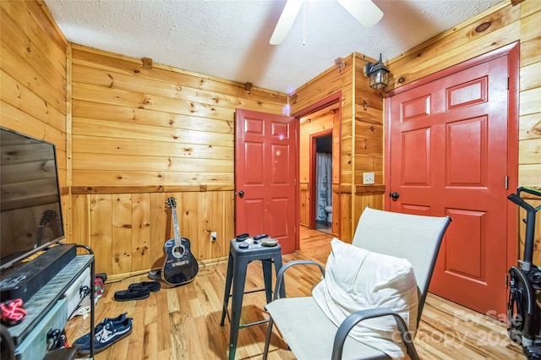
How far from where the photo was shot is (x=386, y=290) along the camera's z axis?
0.98 m

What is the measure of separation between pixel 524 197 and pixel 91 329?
299 cm

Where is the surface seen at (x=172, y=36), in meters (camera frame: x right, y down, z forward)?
(-0.94, -1.36, 2.11)

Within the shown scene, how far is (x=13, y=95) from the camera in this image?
1.38m

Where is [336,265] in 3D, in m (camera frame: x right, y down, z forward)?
(0.38, 0.49, 1.26)

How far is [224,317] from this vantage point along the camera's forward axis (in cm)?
168

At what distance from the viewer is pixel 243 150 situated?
9.72 feet

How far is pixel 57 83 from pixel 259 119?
207 centimetres

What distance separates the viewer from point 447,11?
1769 mm

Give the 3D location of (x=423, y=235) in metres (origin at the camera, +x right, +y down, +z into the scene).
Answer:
(0.78, 0.28, 1.13)

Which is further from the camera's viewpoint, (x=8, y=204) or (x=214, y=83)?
(x=214, y=83)

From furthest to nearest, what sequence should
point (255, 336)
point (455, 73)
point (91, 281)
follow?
point (455, 73), point (255, 336), point (91, 281)

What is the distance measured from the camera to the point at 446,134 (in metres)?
2.04

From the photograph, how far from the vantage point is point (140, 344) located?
148cm

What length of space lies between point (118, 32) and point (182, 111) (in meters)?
0.90

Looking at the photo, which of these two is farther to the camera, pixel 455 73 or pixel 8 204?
pixel 455 73

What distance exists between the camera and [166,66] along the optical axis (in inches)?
104

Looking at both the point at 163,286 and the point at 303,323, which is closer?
the point at 303,323

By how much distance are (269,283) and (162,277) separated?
1395 millimetres

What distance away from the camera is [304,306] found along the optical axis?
1.22 m

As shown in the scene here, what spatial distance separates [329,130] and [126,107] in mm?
3485

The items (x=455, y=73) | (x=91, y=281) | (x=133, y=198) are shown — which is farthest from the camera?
(x=133, y=198)

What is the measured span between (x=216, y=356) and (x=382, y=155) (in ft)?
7.91
